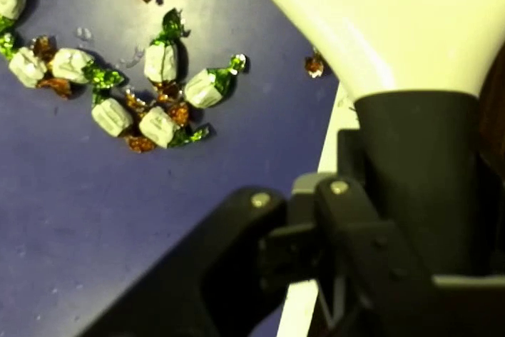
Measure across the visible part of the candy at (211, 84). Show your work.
Actual size ≈ 4.4 cm
Endpoints: (189, 102), (245, 59)
Size in pixels = √((245 - 189)² + (102 - 59)²) = 71 px
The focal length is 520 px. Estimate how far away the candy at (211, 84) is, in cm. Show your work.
Depth = focal length · actual size / size in pixels = 520 · 4.4 / 71 = 32.2 cm
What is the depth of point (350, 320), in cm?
8.7
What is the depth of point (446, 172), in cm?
13.8
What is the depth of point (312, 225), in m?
0.118
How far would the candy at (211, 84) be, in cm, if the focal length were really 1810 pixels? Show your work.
Depth = focal length · actual size / size in pixels = 1810 · 4.4 / 71 = 112.2 cm
